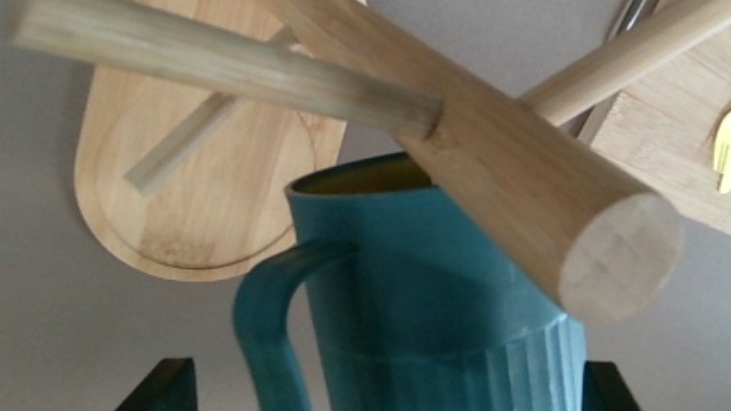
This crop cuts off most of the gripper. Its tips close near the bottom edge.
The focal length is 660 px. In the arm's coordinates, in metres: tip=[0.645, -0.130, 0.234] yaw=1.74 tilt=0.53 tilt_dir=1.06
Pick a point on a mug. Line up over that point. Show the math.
Mug: at (452, 362)
Spot straight below the gripper: (388, 399)
Gap right in the picture ≈ 0.012 m
Gap up in the picture ≈ 0.016 m
Picture right, in the arm's axes = (cos(yaw), sin(yaw)) = (cos(1.74), sin(1.74)) = (-0.168, 0.986)
Picture up, in the arm's axes = (-sin(yaw), cos(yaw)) = (-0.986, -0.168)
Move = gap right × picture right + gap up × picture up = 0.012 × (-0.168, 0.986) + 0.016 × (-0.986, -0.168) = (-0.018, 0.009) m
New position = tip + move = (0.645, -0.130) + (-0.018, 0.009) = (0.627, -0.121) m
Distance to move = √((-0.018)² + 0.009²) = 0.02012 m
Already lined up (within 0.02 m)? 0.02012 ≥ 0.02, so no
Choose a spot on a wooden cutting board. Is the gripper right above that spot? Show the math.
Wooden cutting board: at (654, 128)
Spot straight below the gripper: (388, 399)
Gap right in the picture ≈ 0.297 m
Gap up in the picture ≈ -0.058 m (measured in the arm's xy plane; from this camera angle, the point appears above the landing spot)
Picture right, in the arm's axes = (cos(yaw), sin(yaw)) = (cos(1.74), sin(1.74)) = (-0.168, 0.986)
Picture up, in the arm's axes = (-sin(yaw), cos(yaw)) = (-0.986, -0.168)
Move = gap right × picture right + gap up × picture up = 0.297 × (-0.168, 0.986) + (-0.058) × (-0.986, -0.168) = (0.007, 0.303) m
New position = tip + move = (0.645, -0.130) + (0.007, 0.303) = (0.652, 0.173) m
Distance to move = √(0.007² + 0.303²) = 0.303 m
Lined up (within 0.02 m)? 0.303 ≥ 0.02, so no
